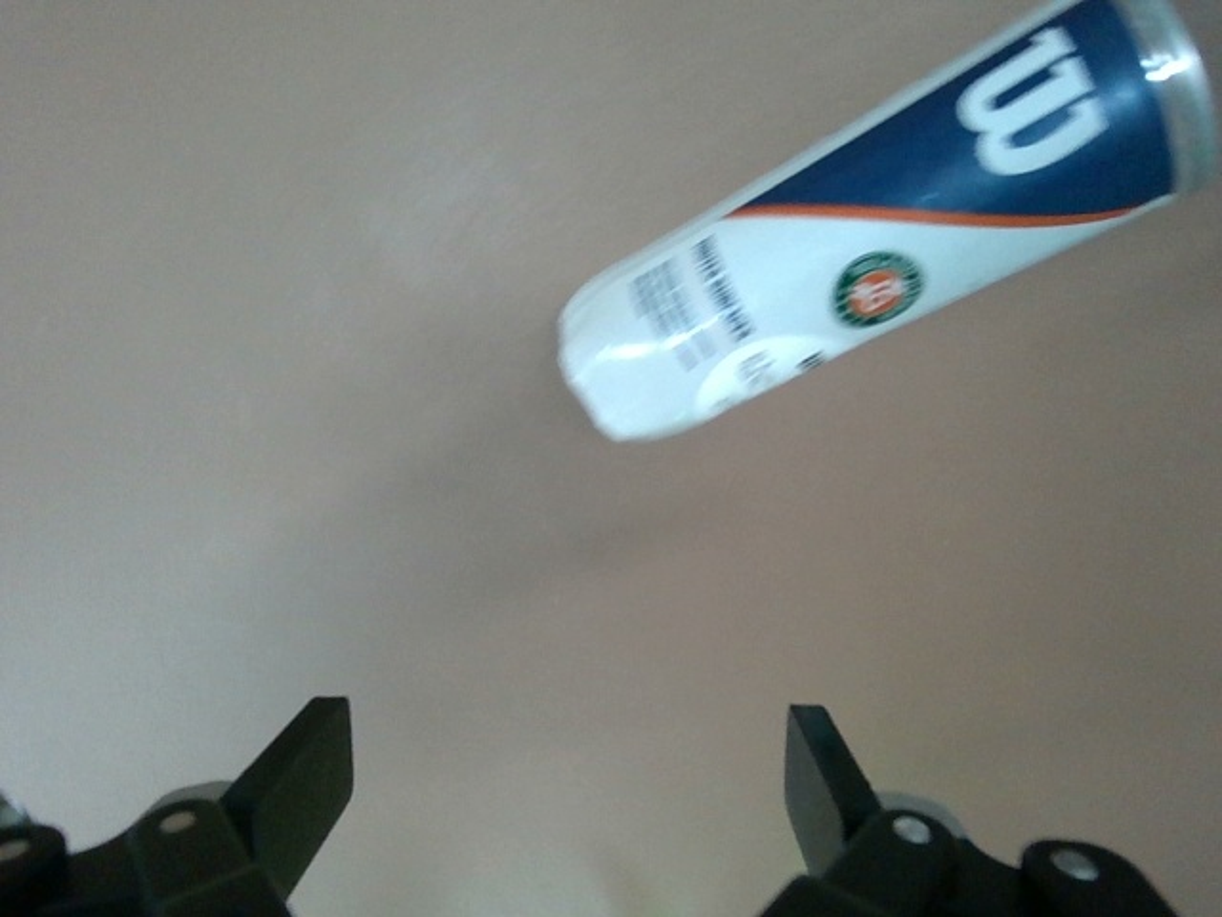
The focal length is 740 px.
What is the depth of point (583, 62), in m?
0.299
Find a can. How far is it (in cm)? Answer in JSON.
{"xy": [1072, 125], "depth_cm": 20.9}
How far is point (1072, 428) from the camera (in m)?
0.320
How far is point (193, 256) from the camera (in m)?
0.387
